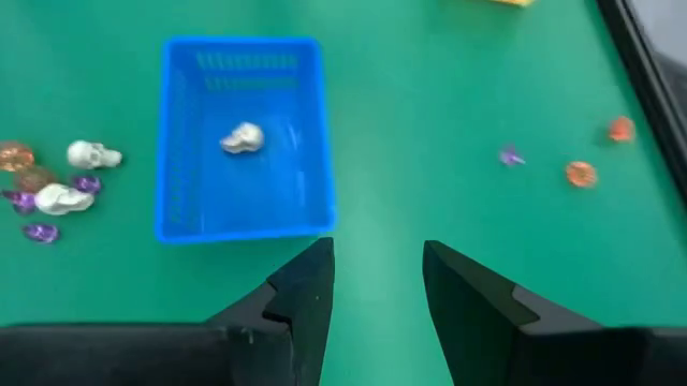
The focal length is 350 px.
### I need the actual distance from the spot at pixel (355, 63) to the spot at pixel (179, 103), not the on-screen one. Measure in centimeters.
16.8 cm

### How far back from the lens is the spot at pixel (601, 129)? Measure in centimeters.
35.8 cm

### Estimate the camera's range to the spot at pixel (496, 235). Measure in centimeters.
30.7 cm

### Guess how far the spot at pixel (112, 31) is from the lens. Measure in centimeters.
31.2 cm

